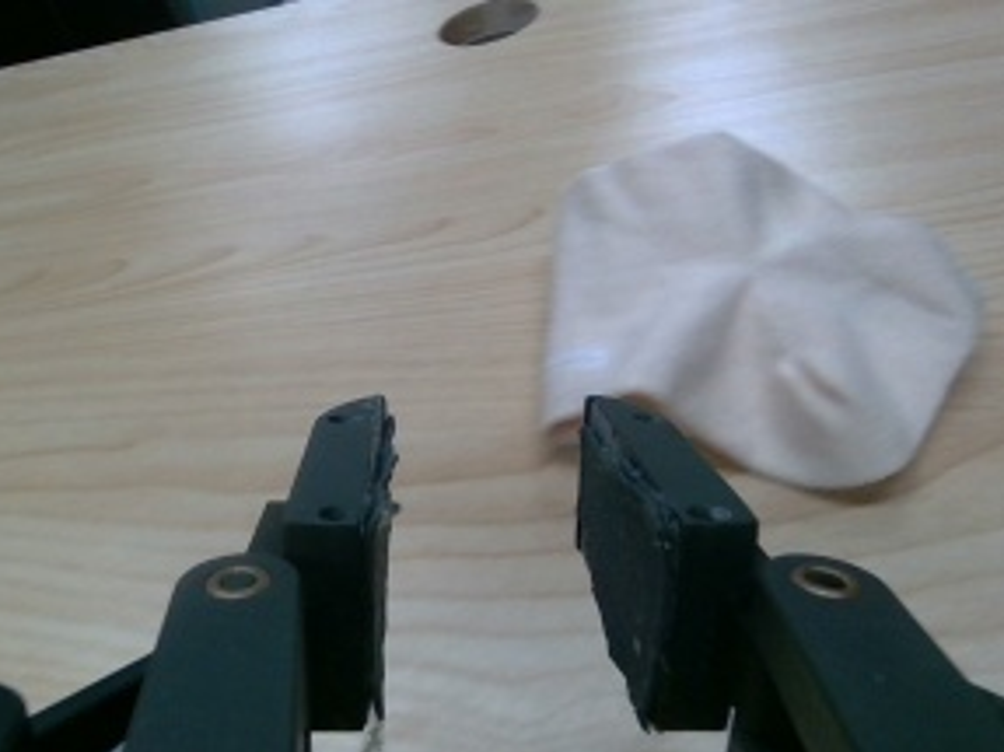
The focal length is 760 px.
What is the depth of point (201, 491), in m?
0.212
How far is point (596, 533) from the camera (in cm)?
9.7
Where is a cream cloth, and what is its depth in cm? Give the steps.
Pixel: (774, 309)
Opposite edges: (557, 265), (967, 355)
Size in pixels = √((967 − 557)² + (355 − 265)²) = 420 px
Actual size ≈ 9.6 cm
Distance = focal length × actual size ÷ size in pixels = 760 × 9.6 ÷ 420 = 17.4 cm
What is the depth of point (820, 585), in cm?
7.2
